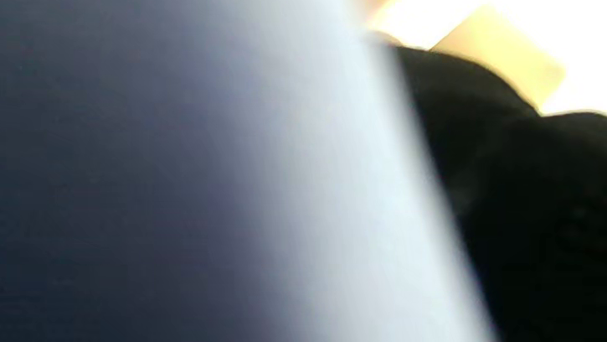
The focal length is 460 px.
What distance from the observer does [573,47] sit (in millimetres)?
459

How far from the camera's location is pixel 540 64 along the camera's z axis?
0.448 metres

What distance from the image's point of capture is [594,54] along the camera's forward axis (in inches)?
17.89

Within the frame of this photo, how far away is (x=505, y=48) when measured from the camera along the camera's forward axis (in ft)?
1.488
